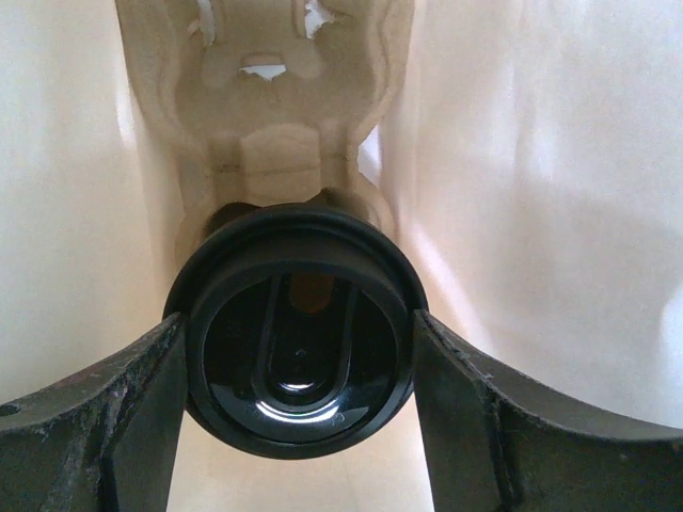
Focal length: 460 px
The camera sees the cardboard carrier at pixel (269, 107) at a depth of 20.2 centimeters.
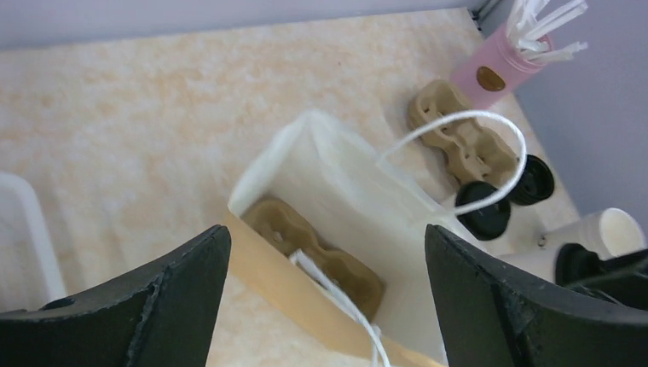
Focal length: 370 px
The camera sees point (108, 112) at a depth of 53.0 centimeters.
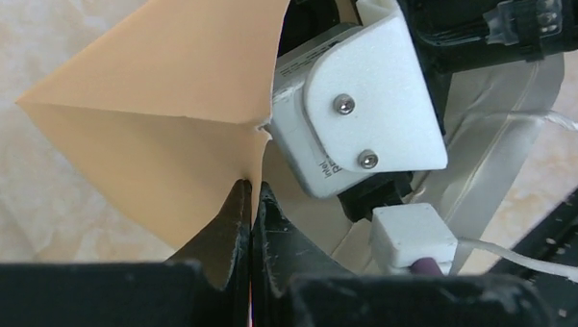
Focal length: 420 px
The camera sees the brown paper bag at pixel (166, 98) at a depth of 13.2 centimeters.
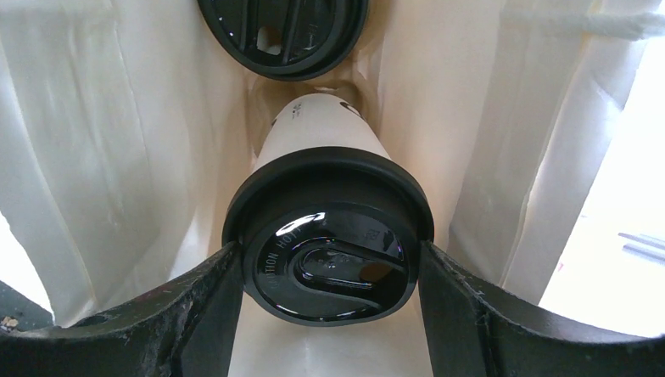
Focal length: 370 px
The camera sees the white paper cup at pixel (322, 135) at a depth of 15.2 centimeters.
